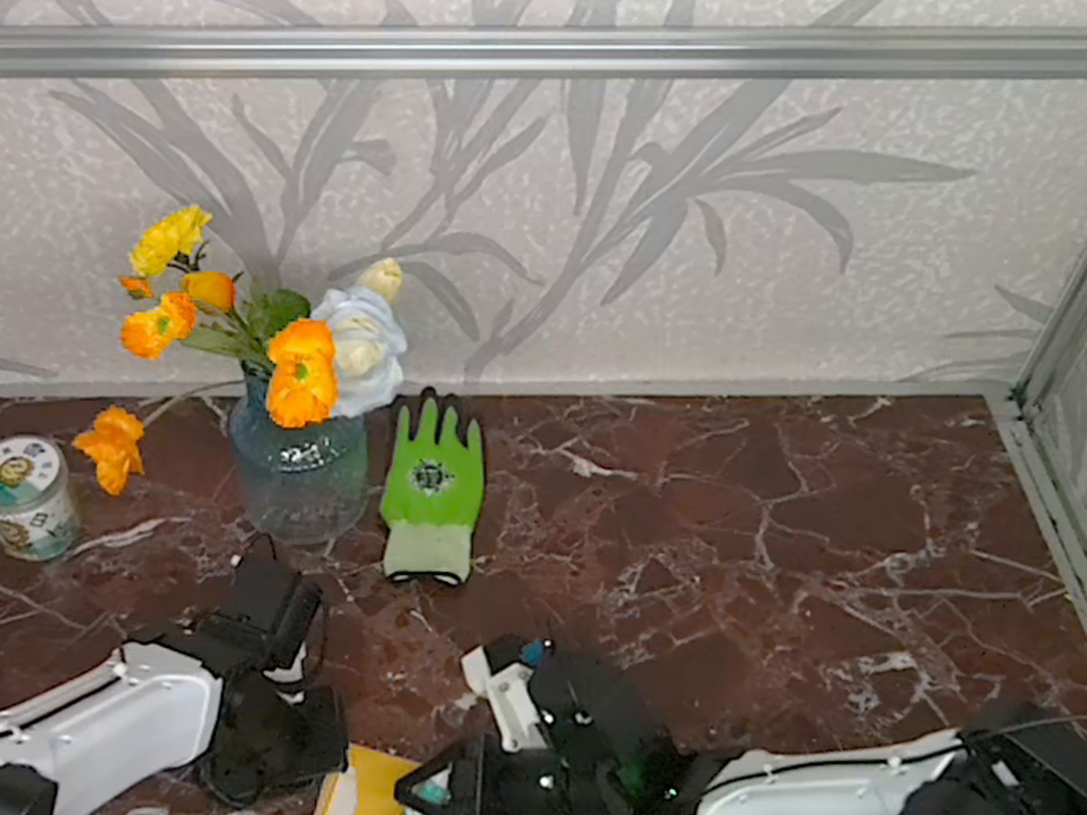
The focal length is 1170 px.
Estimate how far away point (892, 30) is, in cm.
97.3
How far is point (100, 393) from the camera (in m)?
1.25
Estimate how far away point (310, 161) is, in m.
1.07
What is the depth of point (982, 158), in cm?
107.2
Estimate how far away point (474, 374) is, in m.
1.27
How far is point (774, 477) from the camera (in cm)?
117.1
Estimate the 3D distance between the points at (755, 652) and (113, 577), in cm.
59.0
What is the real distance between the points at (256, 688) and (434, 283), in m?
0.58
